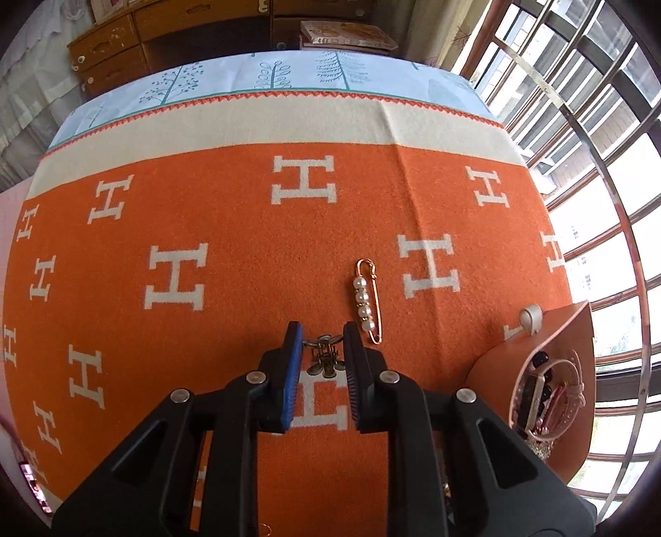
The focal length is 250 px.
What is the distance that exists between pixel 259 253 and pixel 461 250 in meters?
0.15

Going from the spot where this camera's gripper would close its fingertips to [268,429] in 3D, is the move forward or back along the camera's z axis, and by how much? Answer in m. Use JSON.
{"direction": "back", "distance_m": 0.064}

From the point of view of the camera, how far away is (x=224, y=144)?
183 mm

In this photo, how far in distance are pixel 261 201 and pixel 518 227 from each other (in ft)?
0.76

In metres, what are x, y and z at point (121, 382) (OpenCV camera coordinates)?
(-0.138, 0.084, 0.116)

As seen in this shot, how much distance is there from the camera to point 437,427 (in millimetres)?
64

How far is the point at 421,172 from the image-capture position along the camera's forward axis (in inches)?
7.60

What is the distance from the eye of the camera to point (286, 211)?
0.552 feet

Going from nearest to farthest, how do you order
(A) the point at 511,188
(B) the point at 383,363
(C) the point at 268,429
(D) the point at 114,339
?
(C) the point at 268,429, (B) the point at 383,363, (D) the point at 114,339, (A) the point at 511,188

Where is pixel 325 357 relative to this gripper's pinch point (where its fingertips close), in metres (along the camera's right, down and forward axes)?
(0.001, 0.018, 0.000)

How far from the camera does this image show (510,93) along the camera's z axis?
17.43 inches

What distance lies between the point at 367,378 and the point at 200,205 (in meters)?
0.15

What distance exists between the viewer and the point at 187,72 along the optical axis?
22.7 cm

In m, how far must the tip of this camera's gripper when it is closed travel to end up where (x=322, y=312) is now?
0.02

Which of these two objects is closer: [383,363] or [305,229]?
[383,363]

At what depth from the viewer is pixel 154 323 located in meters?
0.13

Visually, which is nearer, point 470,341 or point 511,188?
point 470,341

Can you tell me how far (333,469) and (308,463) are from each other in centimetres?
1.7

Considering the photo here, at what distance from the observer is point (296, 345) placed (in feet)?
0.33

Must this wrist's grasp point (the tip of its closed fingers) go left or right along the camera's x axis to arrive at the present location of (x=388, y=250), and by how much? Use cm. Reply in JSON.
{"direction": "right", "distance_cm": 4.4}

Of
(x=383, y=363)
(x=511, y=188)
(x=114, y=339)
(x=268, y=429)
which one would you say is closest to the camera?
(x=268, y=429)

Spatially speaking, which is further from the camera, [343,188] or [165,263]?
[343,188]

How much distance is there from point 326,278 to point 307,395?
0.236ft

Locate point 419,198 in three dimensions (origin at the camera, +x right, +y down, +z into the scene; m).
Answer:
(0.074, -0.047, 0.183)

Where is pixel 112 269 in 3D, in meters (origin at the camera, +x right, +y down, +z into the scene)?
(-0.157, 0.008, 0.141)

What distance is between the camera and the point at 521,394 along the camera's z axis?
127 millimetres

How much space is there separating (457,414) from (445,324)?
0.10m
